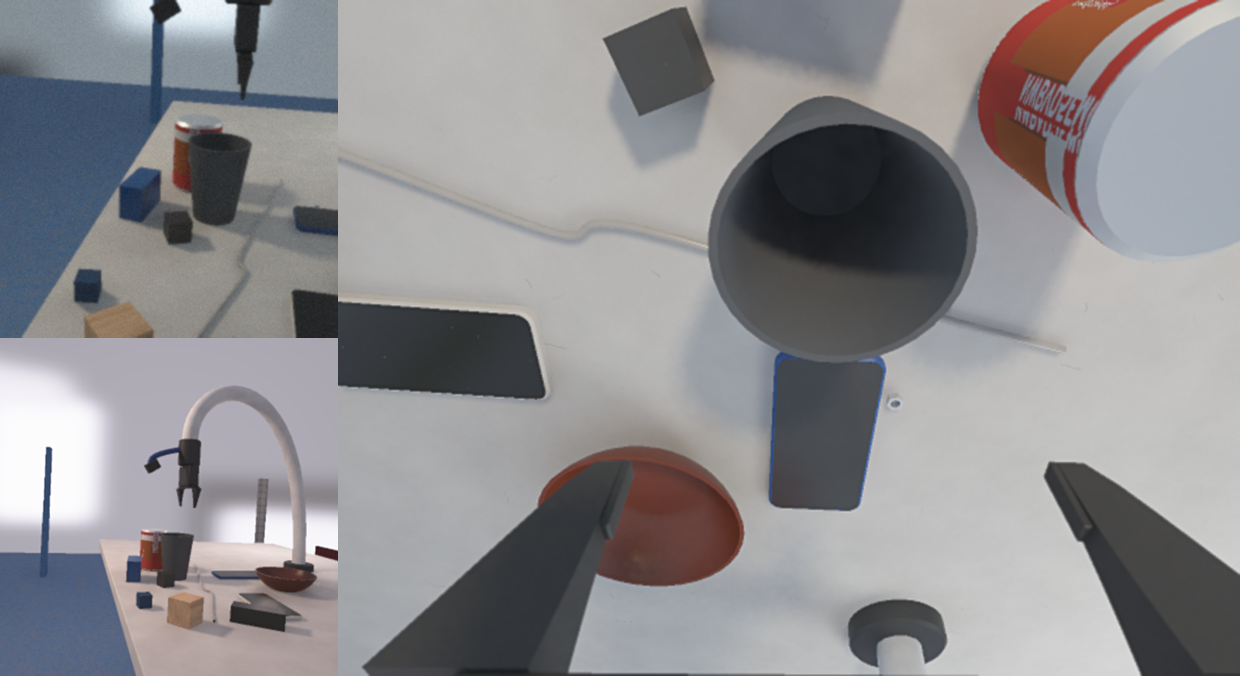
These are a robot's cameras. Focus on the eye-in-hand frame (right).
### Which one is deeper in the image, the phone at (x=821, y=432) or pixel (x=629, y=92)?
phone at (x=821, y=432)

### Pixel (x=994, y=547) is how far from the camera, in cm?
42.5

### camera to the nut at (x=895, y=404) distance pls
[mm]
340

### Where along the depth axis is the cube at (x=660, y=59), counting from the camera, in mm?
206

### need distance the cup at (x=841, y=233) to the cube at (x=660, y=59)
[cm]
10.7

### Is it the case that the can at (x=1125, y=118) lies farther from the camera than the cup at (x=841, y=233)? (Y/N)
N

